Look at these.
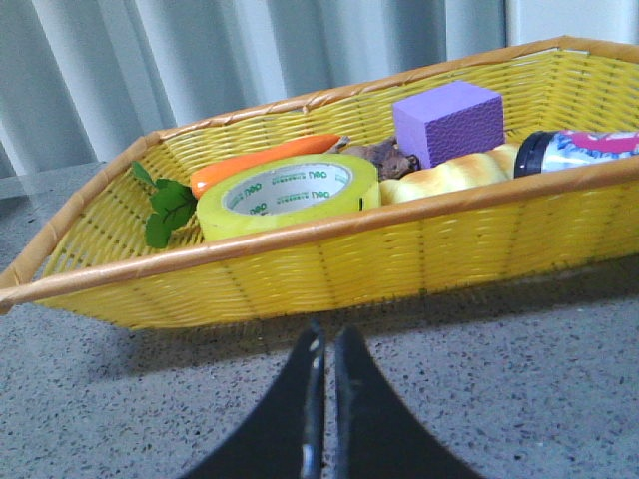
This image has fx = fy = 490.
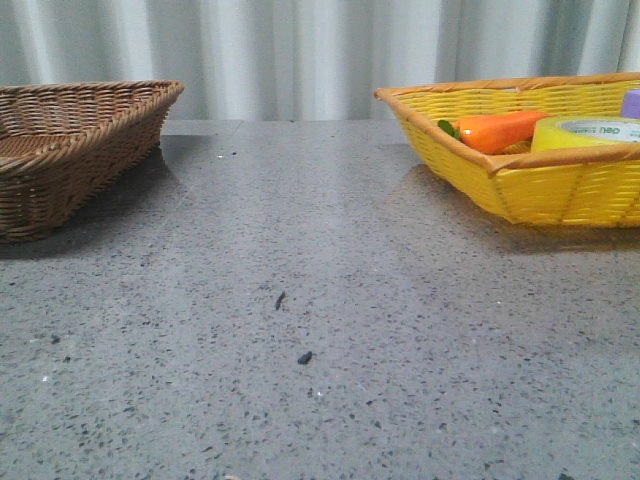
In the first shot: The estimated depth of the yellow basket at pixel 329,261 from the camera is 0.230 m.
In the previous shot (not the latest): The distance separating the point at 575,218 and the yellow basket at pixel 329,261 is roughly 0.111 m.
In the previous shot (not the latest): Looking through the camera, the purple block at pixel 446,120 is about 0.341 m away.
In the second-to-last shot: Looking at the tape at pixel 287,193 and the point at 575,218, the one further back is the tape at pixel 287,193.
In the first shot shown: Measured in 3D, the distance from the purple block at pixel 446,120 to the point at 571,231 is 0.142 m.
